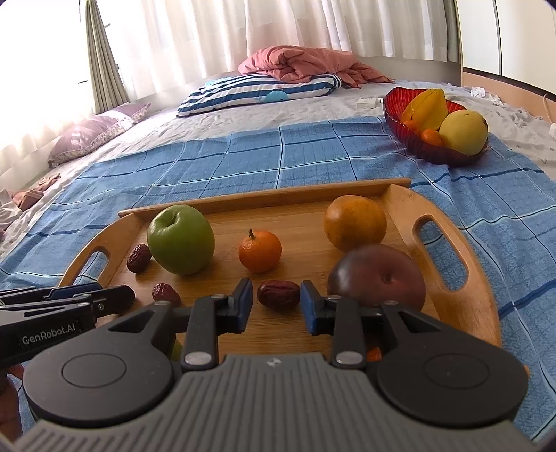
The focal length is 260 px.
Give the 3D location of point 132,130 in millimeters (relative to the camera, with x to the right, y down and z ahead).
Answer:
(-734, -469, 1143)

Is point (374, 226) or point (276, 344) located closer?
point (276, 344)

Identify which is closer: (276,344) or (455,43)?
(276,344)

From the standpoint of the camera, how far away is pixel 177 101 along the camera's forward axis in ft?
4.898

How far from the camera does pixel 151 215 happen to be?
1.021 ft

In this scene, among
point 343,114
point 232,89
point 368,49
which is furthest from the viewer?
point 368,49

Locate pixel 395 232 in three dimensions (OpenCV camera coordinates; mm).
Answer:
(118, 11, 233)

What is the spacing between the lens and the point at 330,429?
0.115 ft

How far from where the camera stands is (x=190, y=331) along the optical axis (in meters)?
0.069

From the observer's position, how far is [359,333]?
2.69 inches

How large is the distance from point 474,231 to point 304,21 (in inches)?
61.90

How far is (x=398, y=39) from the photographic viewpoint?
1.184 meters

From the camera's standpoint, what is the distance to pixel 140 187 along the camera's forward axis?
0.410m

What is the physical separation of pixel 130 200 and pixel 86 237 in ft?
0.315

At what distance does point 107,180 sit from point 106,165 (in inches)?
4.90

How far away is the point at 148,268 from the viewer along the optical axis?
24.1 cm

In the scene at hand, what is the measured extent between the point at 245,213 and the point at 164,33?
5.374 ft

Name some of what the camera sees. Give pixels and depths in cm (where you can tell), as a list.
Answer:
- red glass bowl [399, 115]
- dark red fruit [376, 278]: 14.0 cm
